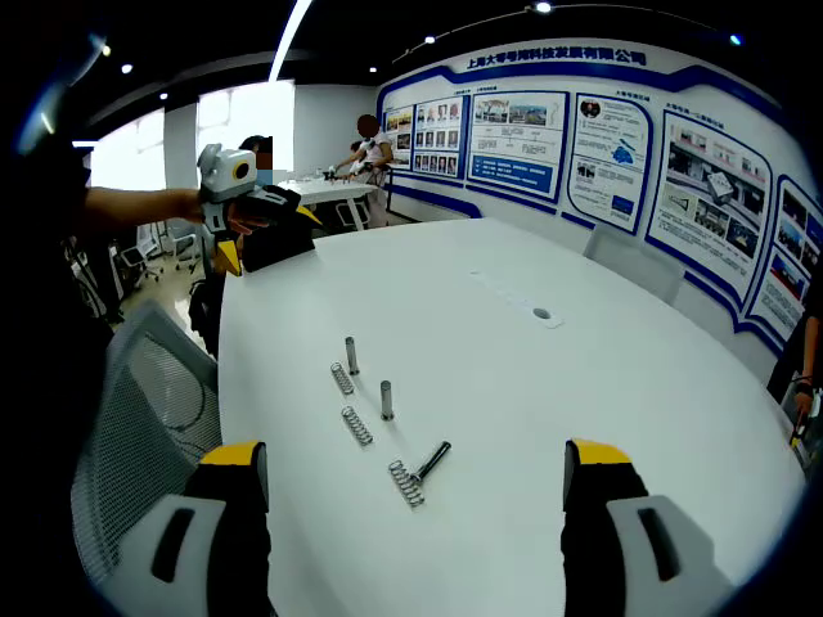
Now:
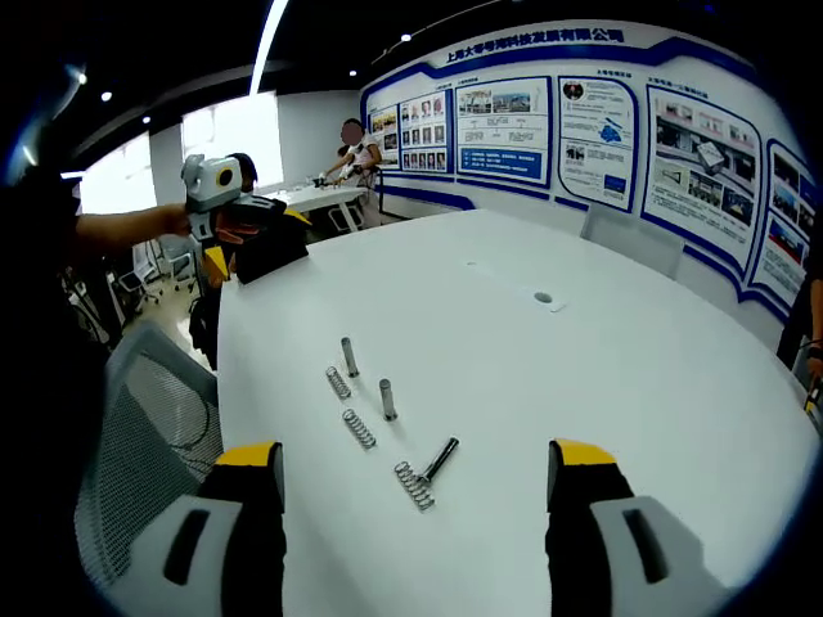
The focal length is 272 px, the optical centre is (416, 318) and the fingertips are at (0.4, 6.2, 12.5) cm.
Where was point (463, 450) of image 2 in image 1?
[454, 453]
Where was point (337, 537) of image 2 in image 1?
[331, 530]
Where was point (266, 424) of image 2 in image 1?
[264, 416]
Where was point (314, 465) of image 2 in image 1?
[312, 459]
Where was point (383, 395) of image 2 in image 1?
[383, 395]
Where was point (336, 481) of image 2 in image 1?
[332, 475]
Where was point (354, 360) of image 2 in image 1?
[355, 359]
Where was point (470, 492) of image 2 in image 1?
[459, 494]
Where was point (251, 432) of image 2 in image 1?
[248, 424]
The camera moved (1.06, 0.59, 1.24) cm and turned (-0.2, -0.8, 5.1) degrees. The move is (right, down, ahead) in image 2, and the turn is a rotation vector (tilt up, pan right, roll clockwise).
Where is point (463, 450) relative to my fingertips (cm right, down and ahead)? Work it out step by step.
Same point in image 1: (454, 453)
Lens distortion: small
Without the rotation = (454, 453) rotated by (0.2, 0.8, -5.1) degrees = (470, 448)
Parallax in x = 470 − 463 = 7 px, too small to triangulate
Depth ≈ 25.7 cm
Right of the camera ≈ 4.9 cm
Down from the camera ≈ 13.8 cm
Offset = (right, down, depth) − fingertips = (4.9, 13.8, 25.7) − (0.4, 6.2, 12.5) = (4.5, 7.6, 13.2) cm
Is that point where the fingertips would close? no
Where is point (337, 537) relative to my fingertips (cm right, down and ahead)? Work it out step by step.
Same point in image 1: (331, 530)
Lens distortion: too large to triangulate
Depth ≈ 17.7 cm
Right of the camera ≈ -7.1 cm
Down from the camera ≈ 19.8 cm
Offset = (right, down, depth) − fingertips = (-7.1, 19.8, 17.7) − (0.4, 6.2, 12.5) = (-7.5, 13.6, 5.2) cm
Is that point where the fingertips would close? no
